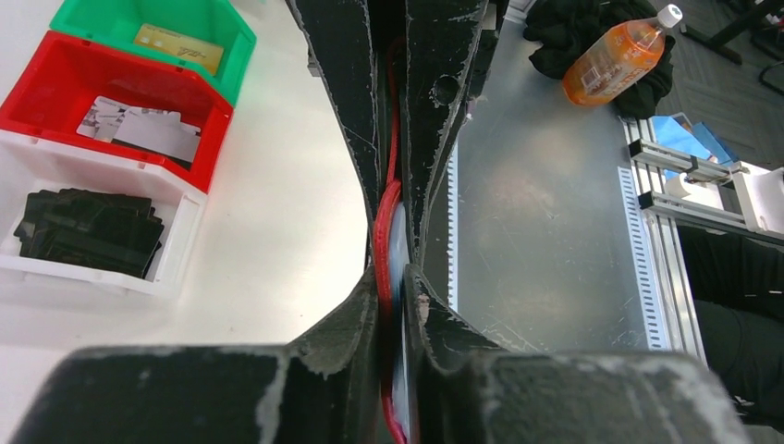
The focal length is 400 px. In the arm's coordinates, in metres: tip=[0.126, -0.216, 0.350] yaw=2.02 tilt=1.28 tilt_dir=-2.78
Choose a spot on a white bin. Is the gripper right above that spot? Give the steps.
White bin: pixel (42, 164)
Spot straight below the gripper: (305, 349)
Error right in the picture ~ -0.272 m
Error up in the picture ~ 0.162 m
Picture right, in the arm's axes = (cos(yaw), sin(yaw)) = (cos(2.02), sin(2.02)) = (-0.434, 0.901)
Picture up, in the arm's axes = (-sin(yaw), cos(yaw)) = (-0.901, -0.434)
Move = error right * picture right + error up * picture up = -0.272 * (-0.434, 0.901) + 0.162 * (-0.901, -0.434) = (-0.028, -0.315) m
Target = tip + move = (0.126, -0.216) + (-0.028, -0.315) = (0.098, -0.531) m
Distance to move = sqrt((-0.028)**2 + (-0.315)**2) = 0.316 m
Lined up (within 0.02 m)? 0.316 >= 0.02, so no
